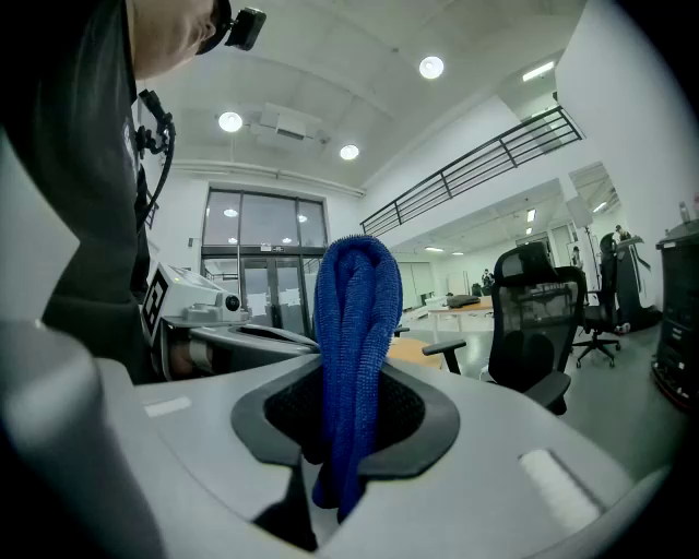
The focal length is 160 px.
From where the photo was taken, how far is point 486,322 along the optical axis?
11.472ft

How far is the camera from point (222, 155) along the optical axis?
3.179 m

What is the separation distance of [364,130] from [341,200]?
7.906ft

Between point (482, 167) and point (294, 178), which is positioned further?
point (294, 178)

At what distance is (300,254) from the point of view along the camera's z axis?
4669 mm

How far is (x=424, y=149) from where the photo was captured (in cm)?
359.7

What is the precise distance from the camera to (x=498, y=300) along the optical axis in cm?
69.0

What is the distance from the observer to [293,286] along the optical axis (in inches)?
172.95

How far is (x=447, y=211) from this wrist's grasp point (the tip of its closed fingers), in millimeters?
4065

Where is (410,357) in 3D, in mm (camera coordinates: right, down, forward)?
(351, 493, 854)

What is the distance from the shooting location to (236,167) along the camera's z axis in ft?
11.132

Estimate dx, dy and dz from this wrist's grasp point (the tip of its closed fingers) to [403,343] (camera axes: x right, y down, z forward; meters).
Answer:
(0.411, 0.477, 1.026)

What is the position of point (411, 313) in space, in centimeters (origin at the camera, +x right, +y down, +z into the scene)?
(242.3, 163.8, 609.5)

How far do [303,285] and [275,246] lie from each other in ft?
4.352

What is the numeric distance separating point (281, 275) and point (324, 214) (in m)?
2.477

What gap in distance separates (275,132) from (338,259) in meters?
4.695

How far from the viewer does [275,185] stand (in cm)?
429.8

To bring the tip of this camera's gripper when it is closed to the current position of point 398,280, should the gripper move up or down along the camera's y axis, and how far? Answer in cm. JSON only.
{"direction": "up", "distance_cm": 4.8}

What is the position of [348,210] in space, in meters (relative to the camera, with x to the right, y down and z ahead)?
(-0.001, -2.178, 5.608)

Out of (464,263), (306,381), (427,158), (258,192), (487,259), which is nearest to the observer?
(306,381)

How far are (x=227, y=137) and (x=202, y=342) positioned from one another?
5287mm

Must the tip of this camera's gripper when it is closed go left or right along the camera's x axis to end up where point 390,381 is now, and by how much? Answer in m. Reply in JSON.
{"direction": "right", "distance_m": 0.027}

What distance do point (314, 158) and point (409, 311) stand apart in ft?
20.840

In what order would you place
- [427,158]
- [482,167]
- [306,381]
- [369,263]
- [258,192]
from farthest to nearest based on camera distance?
[258,192] → [427,158] → [482,167] → [369,263] → [306,381]

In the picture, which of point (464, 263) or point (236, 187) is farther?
point (464, 263)

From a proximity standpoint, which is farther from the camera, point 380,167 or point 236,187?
point 380,167

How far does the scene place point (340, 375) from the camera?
0.262 feet
